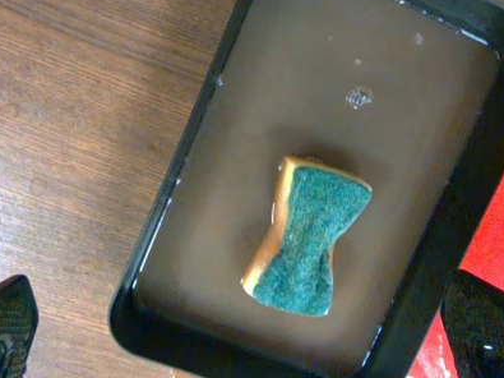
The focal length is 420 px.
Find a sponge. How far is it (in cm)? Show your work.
Pixel: (322, 193)
Opposite edges: (282, 309), (330, 168)
Size in pixels = sqrt((330 - 282)**2 + (309 - 168)**2) = 149 px
Real size ~ 9.2 cm
Depth = focal length * real size / size in pixels = 420 * 9.2 / 149 = 25.9 cm
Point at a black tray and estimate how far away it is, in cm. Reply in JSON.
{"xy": [160, 340], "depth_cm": 26.4}
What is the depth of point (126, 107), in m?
0.264
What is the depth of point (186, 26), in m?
0.263
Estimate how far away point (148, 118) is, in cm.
26.6
